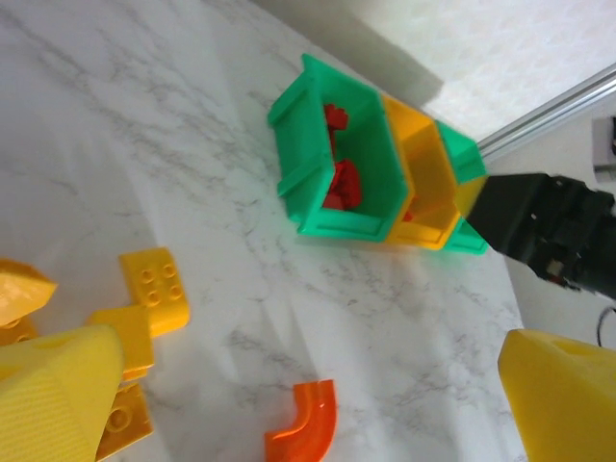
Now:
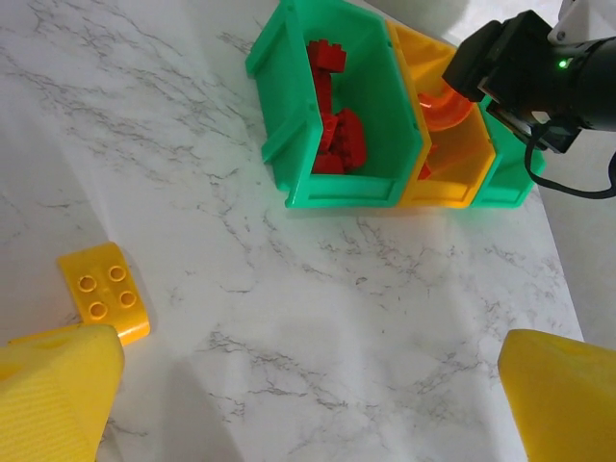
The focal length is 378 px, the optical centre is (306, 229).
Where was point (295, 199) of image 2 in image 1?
[306, 227]
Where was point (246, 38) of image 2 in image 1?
[268, 97]
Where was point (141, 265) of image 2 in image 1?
[181, 269]
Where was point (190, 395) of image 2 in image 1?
[214, 380]
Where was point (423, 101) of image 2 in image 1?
[408, 159]
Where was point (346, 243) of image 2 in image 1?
[341, 270]
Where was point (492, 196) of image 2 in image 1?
[461, 242]
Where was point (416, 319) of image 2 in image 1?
[396, 340]
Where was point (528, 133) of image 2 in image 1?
moved
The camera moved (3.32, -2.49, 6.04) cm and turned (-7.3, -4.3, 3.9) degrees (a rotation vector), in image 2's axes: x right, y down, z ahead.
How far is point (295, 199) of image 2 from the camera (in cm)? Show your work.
In image 1: (306, 227)
Lens distortion: small
Without the rotation = (306, 227) rotated by (7.3, 4.3, -3.9) degrees = (333, 178)
Parallax in x = 333 - 295 = 38 px
Pixels from centre = 333 - 306 = 27 px
Depth = (focal length * move right - pixels from centre * move ahead) / parallax = (378 * 3.32 - 27 * 6.04) / 38 = (1254.96 - 163.08) / 38 = 1091.88 / 38 = 28.7 cm
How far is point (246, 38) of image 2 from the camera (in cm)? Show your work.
In image 1: (268, 97)
Lens distortion: small
Without the rotation = (268, 97) rotated by (7.3, 4.3, -3.9) degrees = (284, 43)
Parallax in x = 284 - 246 = 38 px
Pixels from centre = 284 - 306 = -22 px
Depth = (focal length * move right - pixels from centre * move ahead) / parallax = (378 * 3.32 - (-22) * 6.04) / 38 = (1254.96 - (-132.88)) / 38 = 1387.84 / 38 = 36.5 cm
